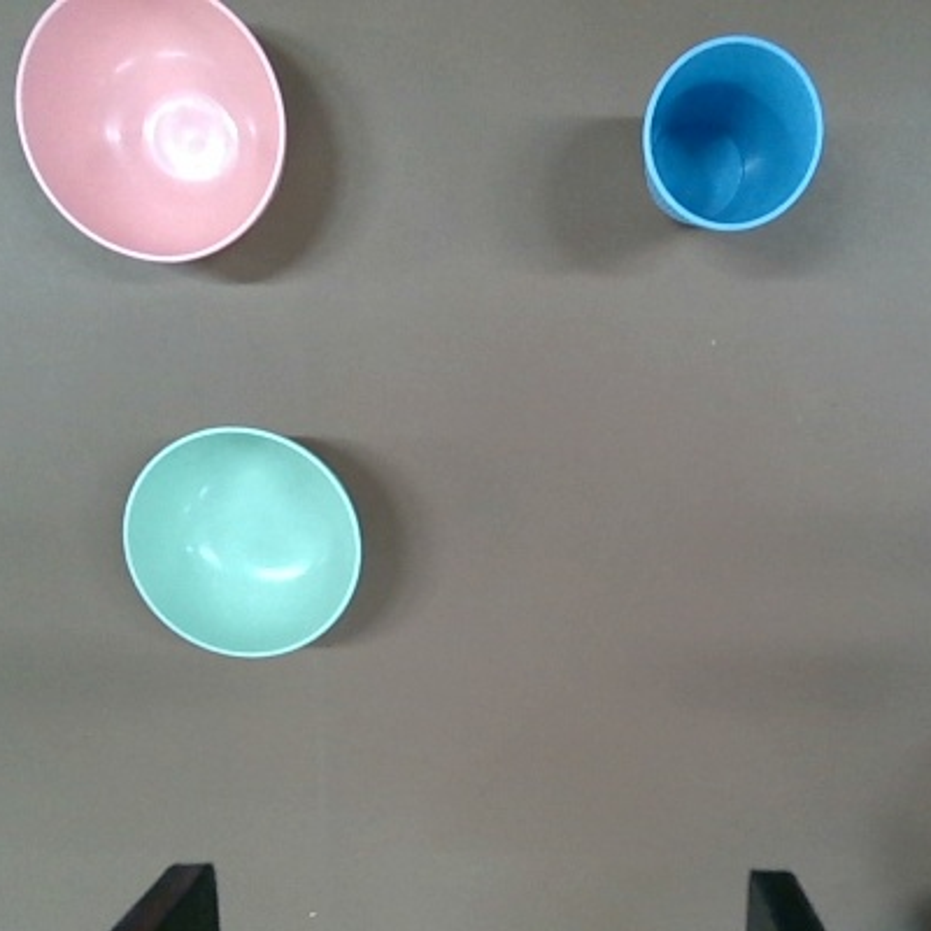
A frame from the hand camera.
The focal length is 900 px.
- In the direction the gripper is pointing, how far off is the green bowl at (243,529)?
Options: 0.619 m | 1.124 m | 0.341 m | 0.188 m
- 0.341 m
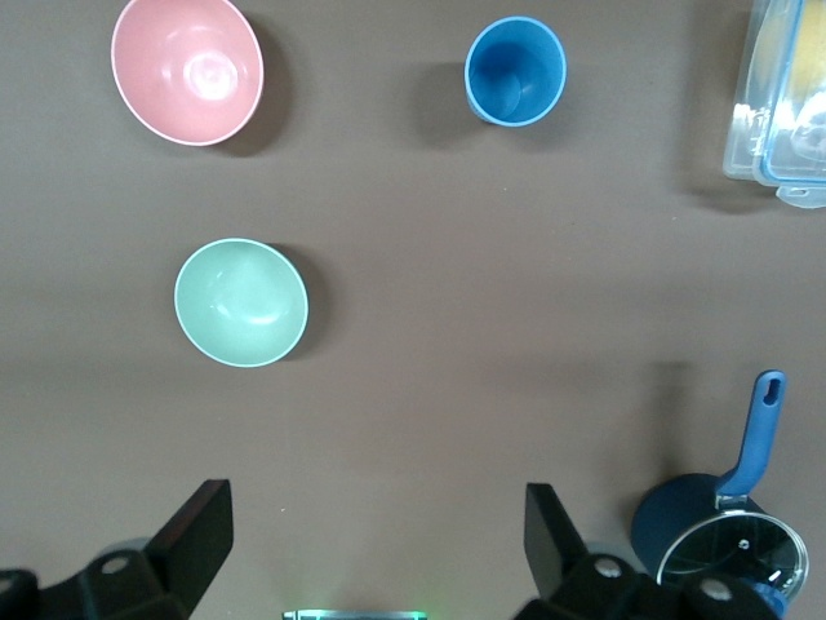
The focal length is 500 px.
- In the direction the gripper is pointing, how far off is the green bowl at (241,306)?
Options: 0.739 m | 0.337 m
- 0.337 m
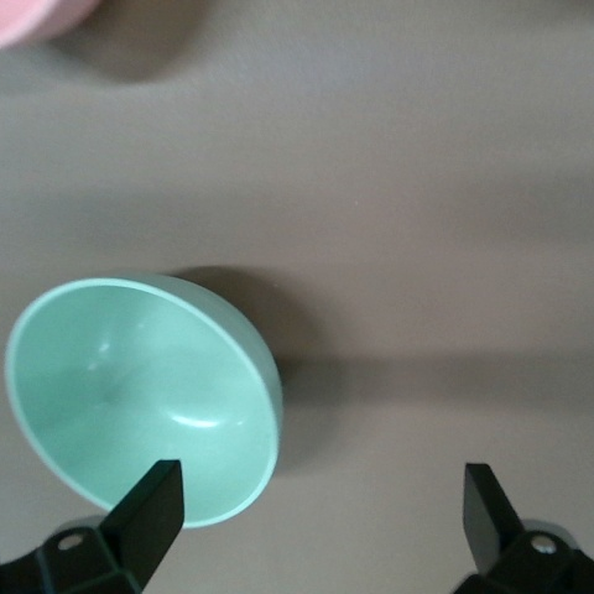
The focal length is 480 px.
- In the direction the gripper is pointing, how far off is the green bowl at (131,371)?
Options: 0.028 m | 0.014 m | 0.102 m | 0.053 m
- 0.102 m
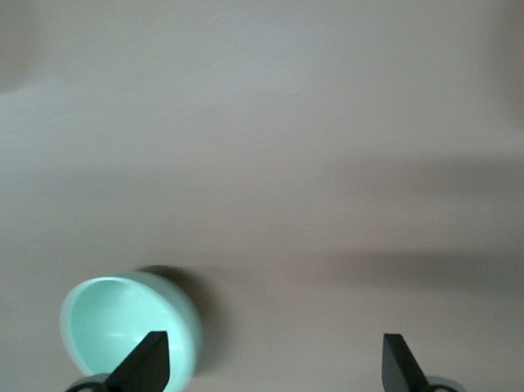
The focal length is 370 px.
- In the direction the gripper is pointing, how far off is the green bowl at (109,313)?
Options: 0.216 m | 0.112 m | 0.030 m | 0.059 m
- 0.216 m
